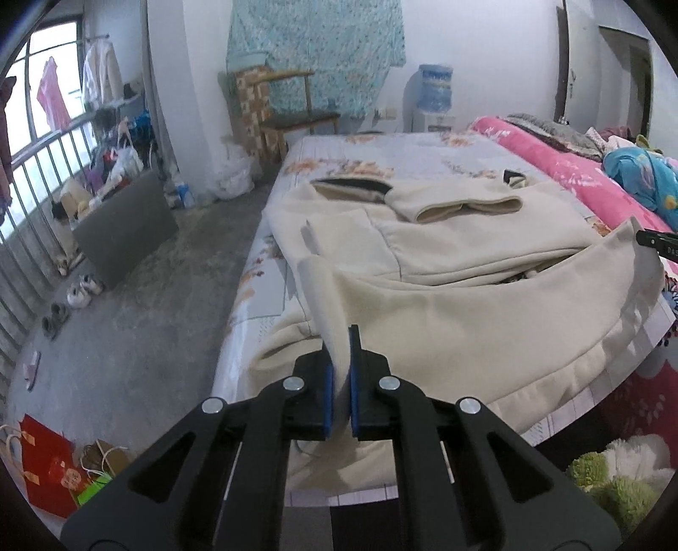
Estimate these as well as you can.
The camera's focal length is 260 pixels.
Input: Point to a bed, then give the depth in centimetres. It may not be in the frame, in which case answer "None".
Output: (403,146), 57.2 cm
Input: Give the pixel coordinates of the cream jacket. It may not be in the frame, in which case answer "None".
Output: (458,250)
